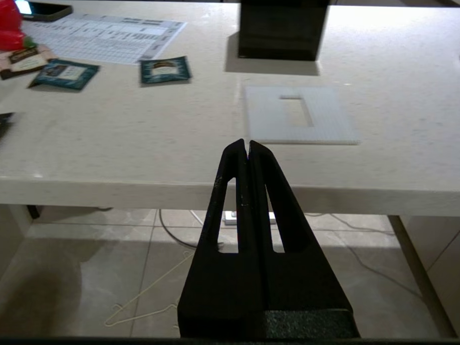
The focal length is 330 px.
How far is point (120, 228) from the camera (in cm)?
133.6
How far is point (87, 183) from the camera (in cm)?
32.9
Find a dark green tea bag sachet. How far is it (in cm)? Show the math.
Location: (159, 70)
Endpoints: (140, 72), (188, 67)
Size in pixels = sqrt((188 - 140)^2 + (72 - 67)^2) = 48 px
Actual size: about 7.2 cm
Distance from the camera = focal length * actual size / size in pixels = 330 * 7.2 / 48 = 49.5 cm
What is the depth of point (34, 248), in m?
1.269
